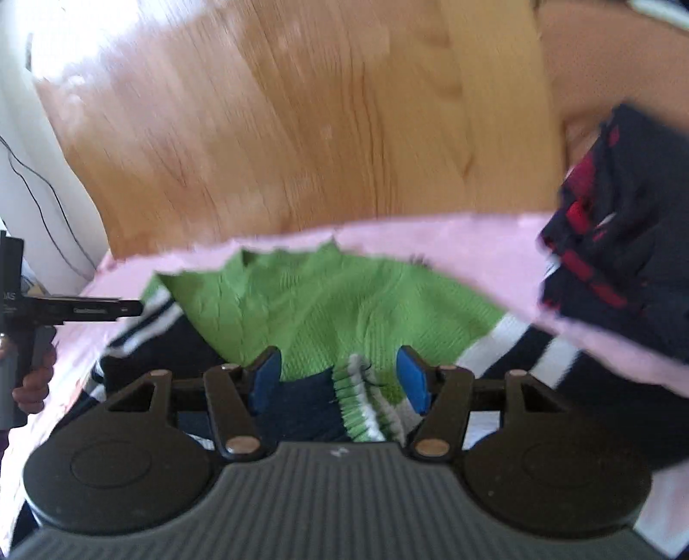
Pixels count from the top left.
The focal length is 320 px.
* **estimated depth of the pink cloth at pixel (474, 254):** 27.5 centimetres
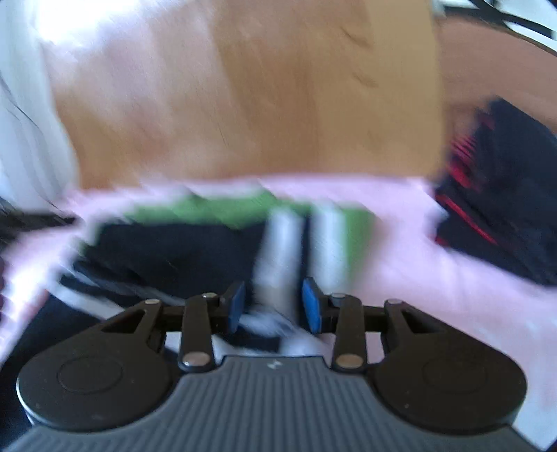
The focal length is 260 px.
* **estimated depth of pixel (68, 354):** 4.5 centimetres
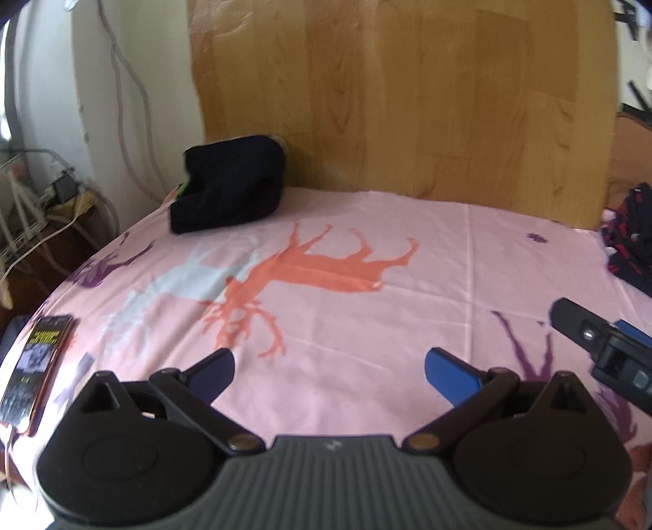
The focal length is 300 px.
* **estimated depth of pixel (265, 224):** 38.2 centimetres
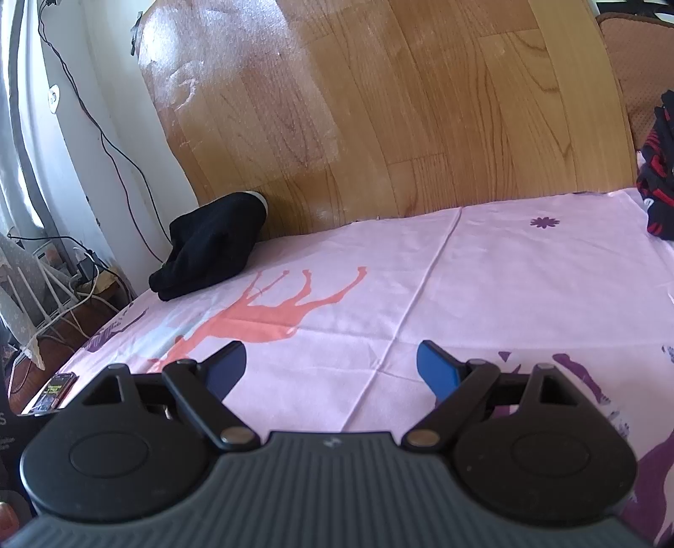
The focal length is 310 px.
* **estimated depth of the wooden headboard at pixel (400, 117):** 32.3 centimetres
